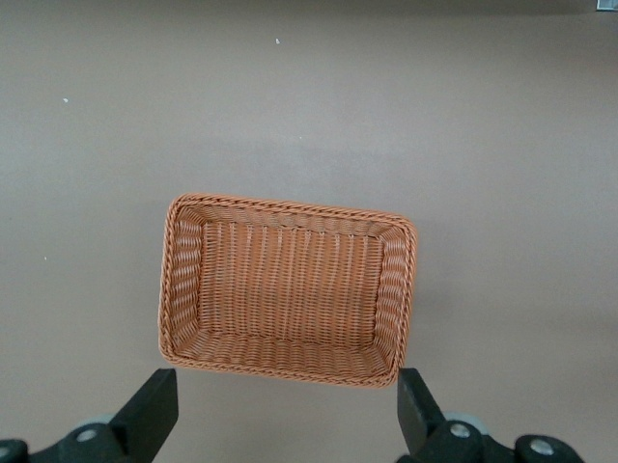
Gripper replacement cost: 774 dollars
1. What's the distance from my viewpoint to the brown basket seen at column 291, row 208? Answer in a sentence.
The z-distance from the camera to the brown basket seen at column 291, row 208 is 48.8 cm.
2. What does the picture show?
A rectangular woven brown basket sits on a plain grey surface, with two dark gripper fingers at the bottom of the view.
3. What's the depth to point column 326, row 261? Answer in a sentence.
As far as I can tell, point column 326, row 261 is 57.3 cm from the camera.
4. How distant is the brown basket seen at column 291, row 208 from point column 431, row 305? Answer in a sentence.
The vector from point column 431, row 305 to the brown basket seen at column 291, row 208 has a length of 27.5 cm.
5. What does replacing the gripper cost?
774 dollars
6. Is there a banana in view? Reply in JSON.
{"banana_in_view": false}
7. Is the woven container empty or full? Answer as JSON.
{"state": "empty"}
